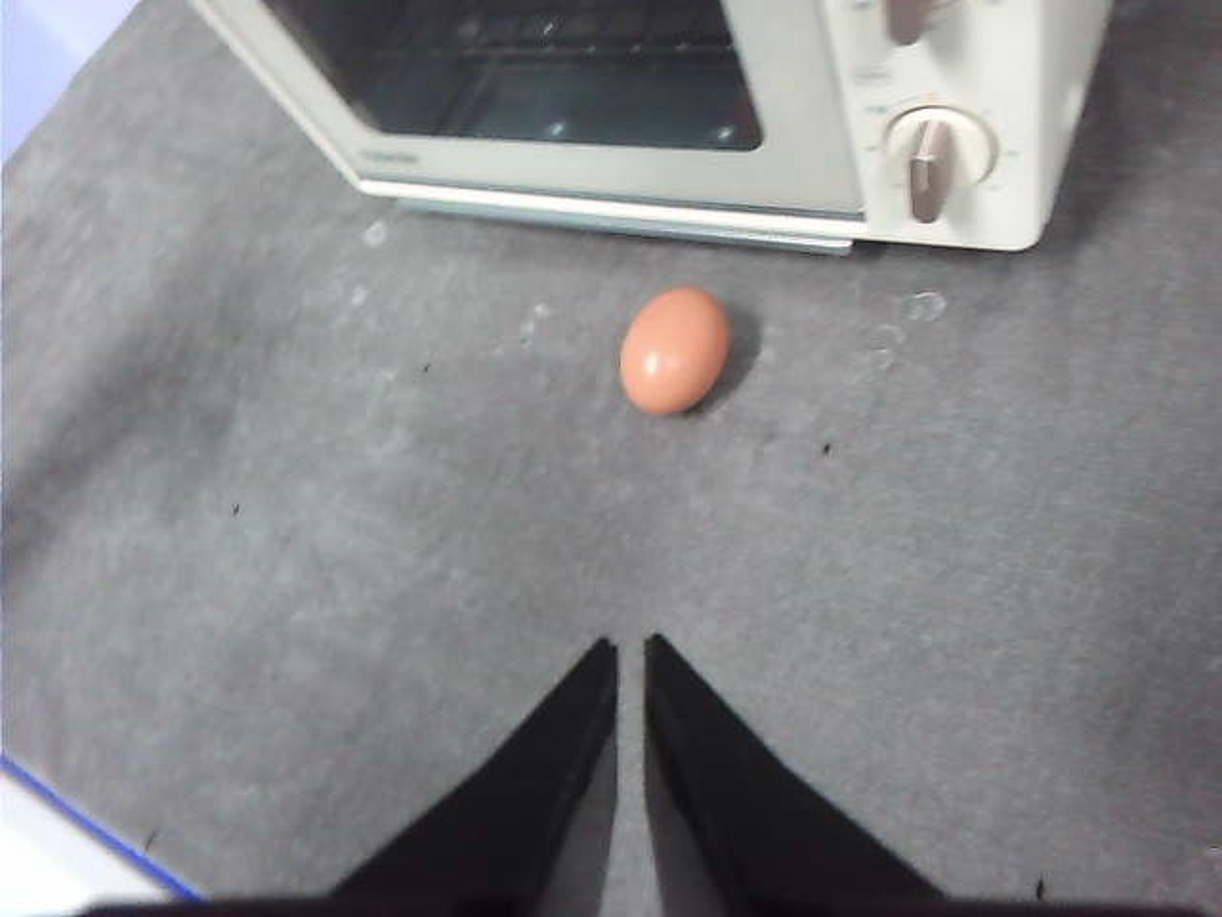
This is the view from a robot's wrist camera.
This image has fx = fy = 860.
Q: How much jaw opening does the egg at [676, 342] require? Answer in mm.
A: 45
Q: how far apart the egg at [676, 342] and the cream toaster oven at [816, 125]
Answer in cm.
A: 9.7
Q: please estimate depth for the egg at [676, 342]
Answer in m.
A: 0.354
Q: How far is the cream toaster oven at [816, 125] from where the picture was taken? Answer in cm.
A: 31.5
